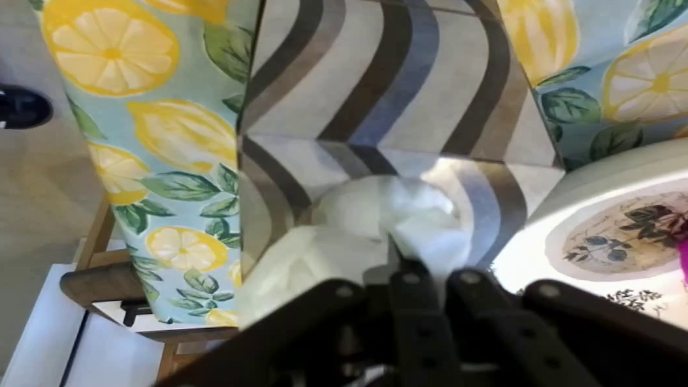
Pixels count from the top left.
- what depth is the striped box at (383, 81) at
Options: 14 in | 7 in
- 7 in
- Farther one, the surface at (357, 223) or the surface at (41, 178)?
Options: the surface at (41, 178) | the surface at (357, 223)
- the surface at (41, 178)
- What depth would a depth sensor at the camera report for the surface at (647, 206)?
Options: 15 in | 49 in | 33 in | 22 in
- 15 in
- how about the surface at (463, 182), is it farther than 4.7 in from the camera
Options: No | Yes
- Yes
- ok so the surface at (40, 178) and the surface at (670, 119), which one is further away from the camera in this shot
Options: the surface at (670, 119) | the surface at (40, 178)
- the surface at (40, 178)
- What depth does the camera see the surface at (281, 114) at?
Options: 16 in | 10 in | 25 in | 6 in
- 6 in
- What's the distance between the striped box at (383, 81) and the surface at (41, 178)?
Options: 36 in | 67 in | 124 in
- 67 in
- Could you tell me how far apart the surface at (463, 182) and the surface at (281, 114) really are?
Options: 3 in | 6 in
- 3 in
